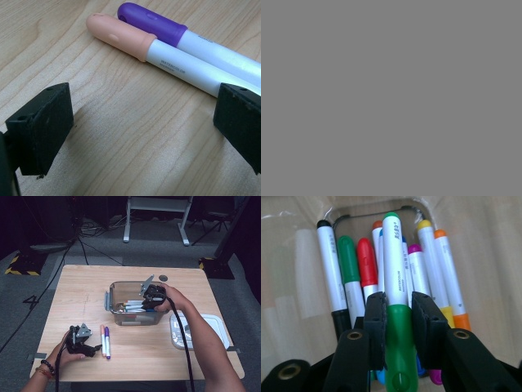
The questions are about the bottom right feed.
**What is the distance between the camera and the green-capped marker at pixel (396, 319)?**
9.4 centimetres.

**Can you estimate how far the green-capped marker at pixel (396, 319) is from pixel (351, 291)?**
8.0 centimetres.

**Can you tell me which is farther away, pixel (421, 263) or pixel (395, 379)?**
Pixel (421, 263).

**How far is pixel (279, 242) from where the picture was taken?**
17.6 centimetres.

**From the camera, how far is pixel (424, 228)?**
18.1 centimetres.

